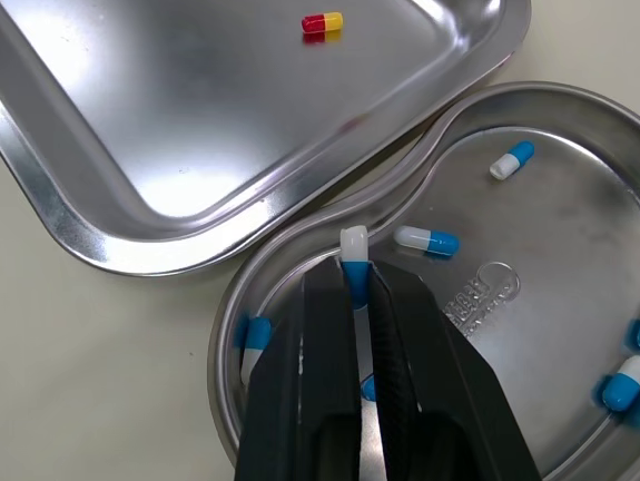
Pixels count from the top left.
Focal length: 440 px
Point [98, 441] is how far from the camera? 13.5 cm, roughly.
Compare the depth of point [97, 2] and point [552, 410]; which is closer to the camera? Closer: point [552, 410]
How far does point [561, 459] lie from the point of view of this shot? About 12.9 cm.
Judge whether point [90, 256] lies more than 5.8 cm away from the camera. Yes
